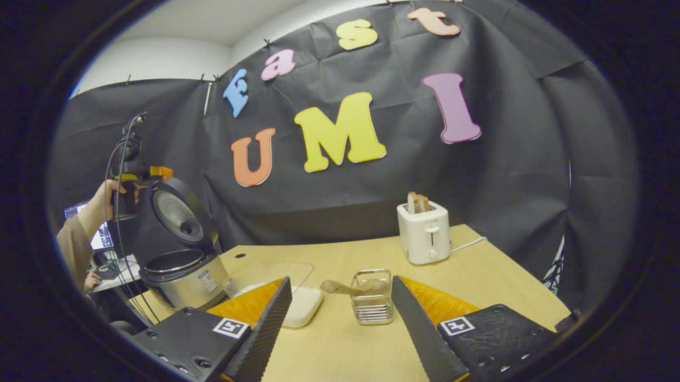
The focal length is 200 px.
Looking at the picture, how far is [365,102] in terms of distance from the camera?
28.76 inches

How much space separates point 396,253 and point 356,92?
710 millimetres

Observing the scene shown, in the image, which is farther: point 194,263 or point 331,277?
point 331,277

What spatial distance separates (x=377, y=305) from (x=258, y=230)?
892 mm

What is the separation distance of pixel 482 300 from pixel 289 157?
35.89 inches

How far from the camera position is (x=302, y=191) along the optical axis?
875 mm

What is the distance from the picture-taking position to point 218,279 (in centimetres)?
41.6

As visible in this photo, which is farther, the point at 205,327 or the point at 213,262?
the point at 213,262

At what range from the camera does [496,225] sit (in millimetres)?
605

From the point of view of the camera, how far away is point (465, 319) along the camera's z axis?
6.3cm

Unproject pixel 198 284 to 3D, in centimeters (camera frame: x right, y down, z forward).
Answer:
(-34.0, 24.6, 34.9)

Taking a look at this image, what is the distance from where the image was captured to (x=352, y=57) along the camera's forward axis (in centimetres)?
75.0

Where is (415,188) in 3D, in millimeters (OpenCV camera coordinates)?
(273, -13, 704)

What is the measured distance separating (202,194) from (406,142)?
3.962 ft

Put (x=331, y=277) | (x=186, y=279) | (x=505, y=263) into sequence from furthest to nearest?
(x=331, y=277), (x=505, y=263), (x=186, y=279)

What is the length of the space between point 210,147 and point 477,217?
4.948 ft

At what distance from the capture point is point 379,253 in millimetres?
644

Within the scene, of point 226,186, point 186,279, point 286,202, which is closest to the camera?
point 186,279

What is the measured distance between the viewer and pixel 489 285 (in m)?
0.306

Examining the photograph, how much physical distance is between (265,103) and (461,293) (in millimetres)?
1217

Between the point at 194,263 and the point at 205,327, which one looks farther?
the point at 194,263

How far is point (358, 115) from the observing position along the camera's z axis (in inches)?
29.39

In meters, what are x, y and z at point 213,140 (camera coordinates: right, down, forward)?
(-0.812, -0.395, 1.100)
